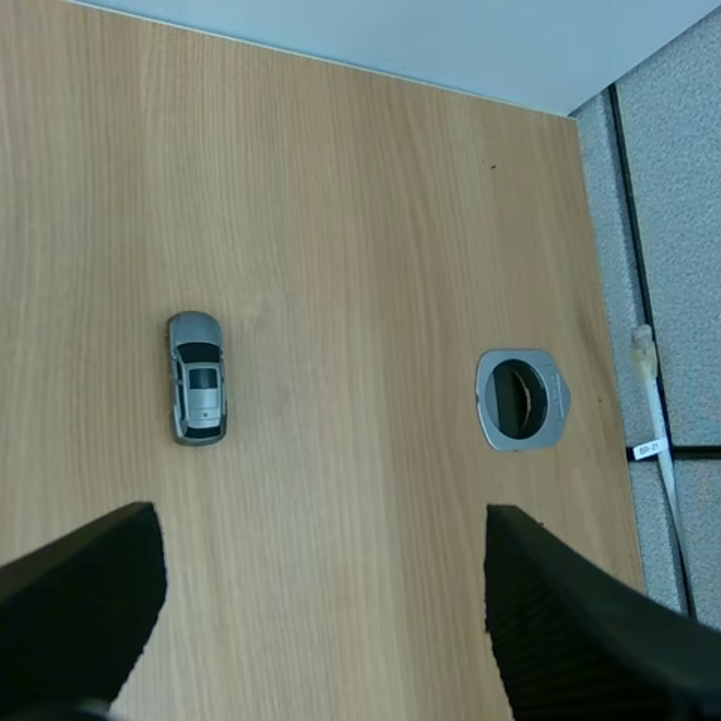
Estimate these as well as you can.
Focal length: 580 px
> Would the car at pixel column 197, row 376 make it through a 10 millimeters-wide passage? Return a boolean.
False
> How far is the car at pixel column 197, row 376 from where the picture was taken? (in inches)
11 inches
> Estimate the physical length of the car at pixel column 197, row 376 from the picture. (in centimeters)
7 centimeters
